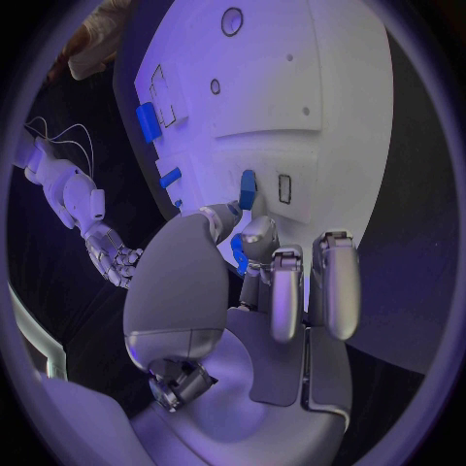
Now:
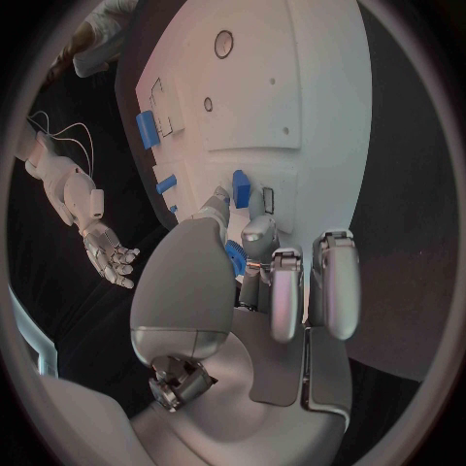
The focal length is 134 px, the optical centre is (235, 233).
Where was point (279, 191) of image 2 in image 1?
[297, 178]
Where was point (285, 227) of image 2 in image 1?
[303, 217]
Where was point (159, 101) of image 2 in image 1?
[160, 90]
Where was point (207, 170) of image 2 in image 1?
[214, 159]
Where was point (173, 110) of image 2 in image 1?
[175, 97]
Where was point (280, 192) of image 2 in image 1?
[298, 179]
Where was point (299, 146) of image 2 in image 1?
[320, 127]
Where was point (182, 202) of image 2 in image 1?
[187, 196]
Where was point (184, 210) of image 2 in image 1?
[190, 204]
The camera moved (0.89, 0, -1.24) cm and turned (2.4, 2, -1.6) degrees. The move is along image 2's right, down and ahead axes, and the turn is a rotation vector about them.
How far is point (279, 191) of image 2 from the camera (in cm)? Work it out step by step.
In image 1: (297, 178)
Lens distortion: too large to triangulate
Estimated depth ≈ 11.7 cm
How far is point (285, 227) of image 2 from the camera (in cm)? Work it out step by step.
In image 1: (303, 217)
Lens distortion: too large to triangulate
Estimated depth ≈ 13.2 cm
